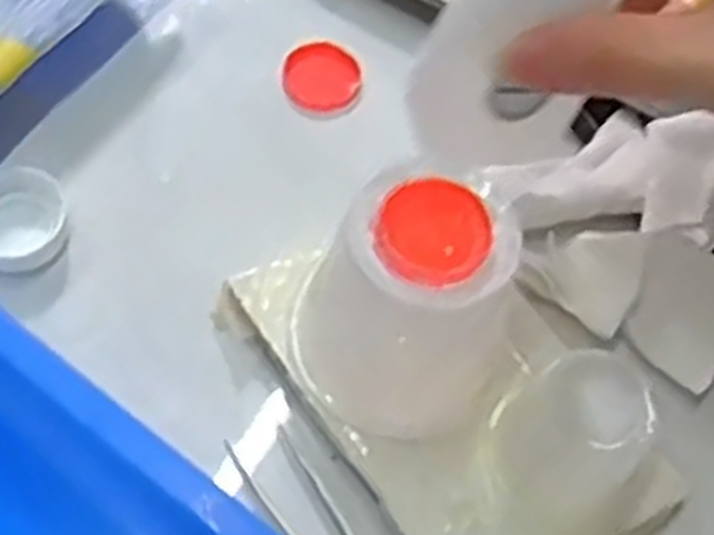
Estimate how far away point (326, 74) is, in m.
0.34
